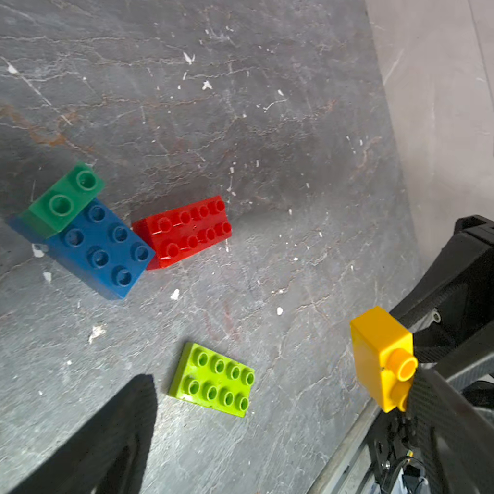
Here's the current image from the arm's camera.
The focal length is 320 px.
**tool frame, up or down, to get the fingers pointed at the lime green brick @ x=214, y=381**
down

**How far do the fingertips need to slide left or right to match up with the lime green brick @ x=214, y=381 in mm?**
49 millimeters to the left

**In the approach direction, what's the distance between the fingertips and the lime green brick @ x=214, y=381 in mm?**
~88 millimeters

